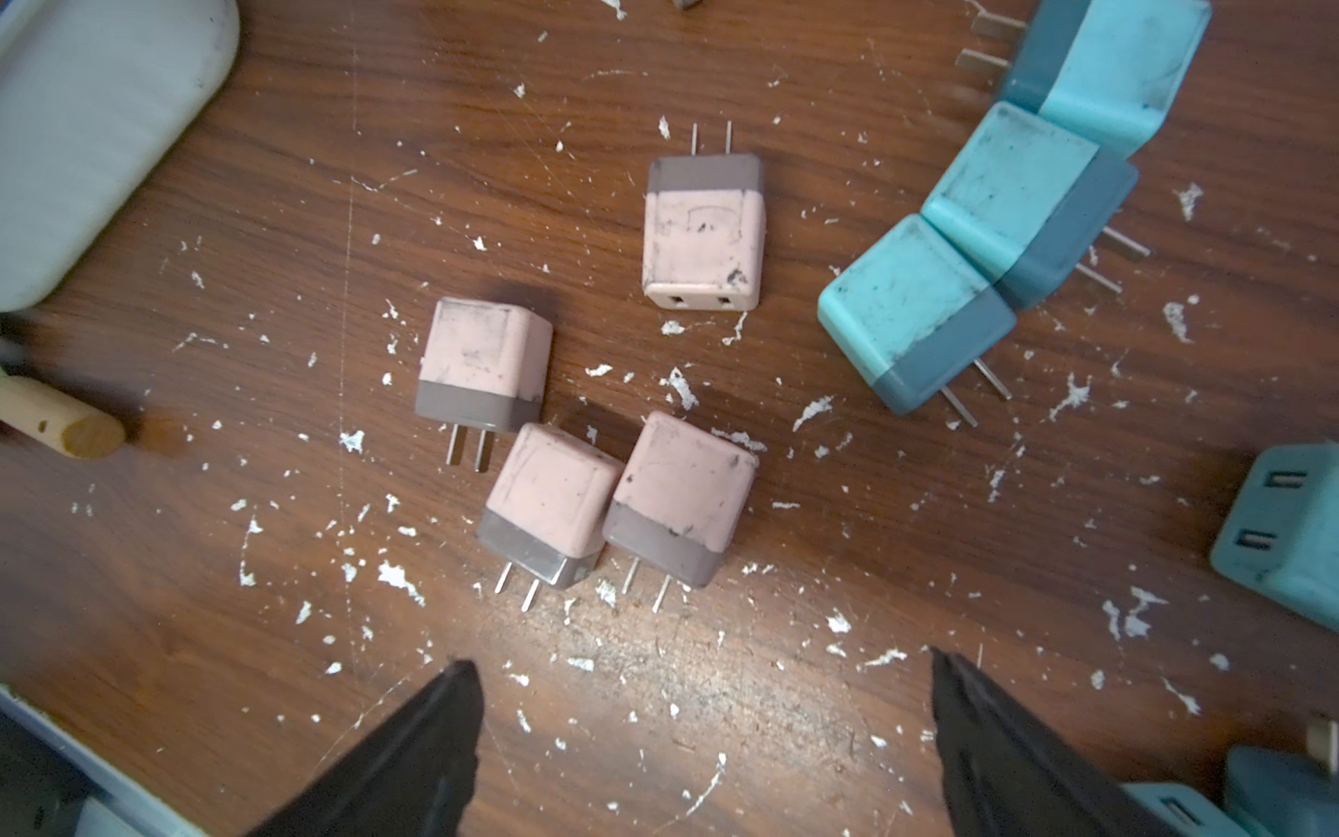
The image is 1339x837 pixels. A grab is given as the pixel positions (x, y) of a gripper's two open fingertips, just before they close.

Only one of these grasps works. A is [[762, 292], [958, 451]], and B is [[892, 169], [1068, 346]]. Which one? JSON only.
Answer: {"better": "B", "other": "blocked"}

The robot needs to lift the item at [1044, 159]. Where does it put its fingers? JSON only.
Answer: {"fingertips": [[875, 212], [1038, 353]]}

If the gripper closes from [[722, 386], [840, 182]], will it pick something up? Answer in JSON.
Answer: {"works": false, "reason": "slips"}

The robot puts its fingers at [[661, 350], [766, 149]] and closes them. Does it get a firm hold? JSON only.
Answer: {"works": true}

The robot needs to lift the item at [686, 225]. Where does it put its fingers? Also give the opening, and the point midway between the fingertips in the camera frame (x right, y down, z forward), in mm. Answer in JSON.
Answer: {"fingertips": [[632, 248], [794, 248]], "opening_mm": 63, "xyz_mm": [10, -62, 180]}

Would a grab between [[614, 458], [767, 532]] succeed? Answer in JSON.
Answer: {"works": false, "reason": "blocked"}

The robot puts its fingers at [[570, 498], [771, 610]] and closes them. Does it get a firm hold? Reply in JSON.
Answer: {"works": false, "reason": "blocked"}

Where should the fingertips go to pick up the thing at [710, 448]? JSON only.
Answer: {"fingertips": [[655, 594], [739, 400]]}

